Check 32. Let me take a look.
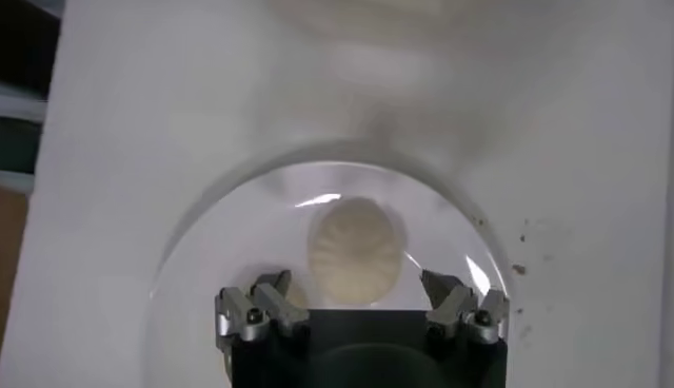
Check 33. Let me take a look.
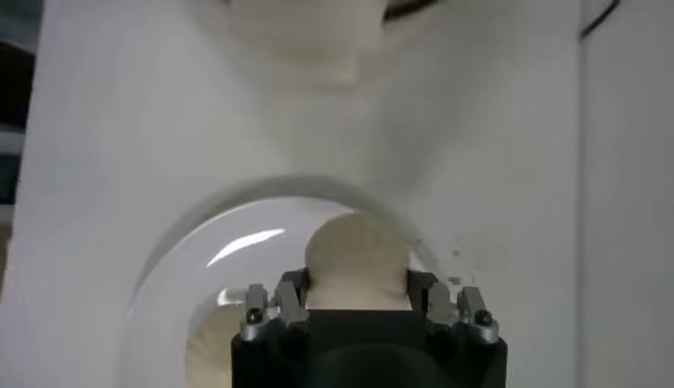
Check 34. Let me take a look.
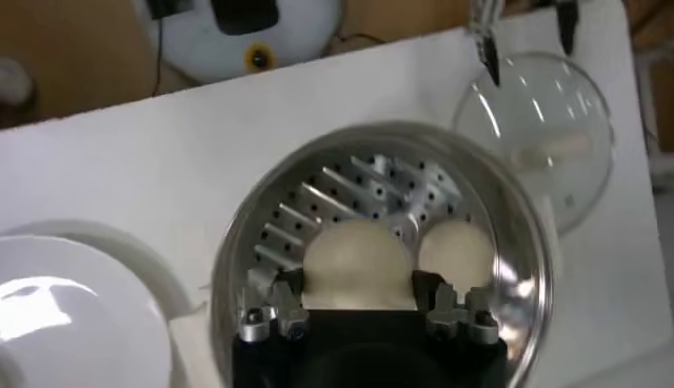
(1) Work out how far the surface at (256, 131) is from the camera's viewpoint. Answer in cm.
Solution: 46.3 centimetres
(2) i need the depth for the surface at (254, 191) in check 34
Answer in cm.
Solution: 25.8 centimetres
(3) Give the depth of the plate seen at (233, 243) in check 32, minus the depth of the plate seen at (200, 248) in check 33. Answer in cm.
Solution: -8.1 centimetres
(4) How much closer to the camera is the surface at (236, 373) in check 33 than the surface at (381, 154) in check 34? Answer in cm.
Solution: 22.3 centimetres
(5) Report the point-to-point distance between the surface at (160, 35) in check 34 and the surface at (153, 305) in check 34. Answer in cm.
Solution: 77.0 centimetres
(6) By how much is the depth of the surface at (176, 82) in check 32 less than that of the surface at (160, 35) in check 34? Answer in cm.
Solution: 61.1 centimetres
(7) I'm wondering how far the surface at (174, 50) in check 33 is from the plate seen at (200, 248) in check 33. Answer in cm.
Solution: 22.4 centimetres
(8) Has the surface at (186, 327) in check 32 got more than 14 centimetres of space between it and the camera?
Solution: yes
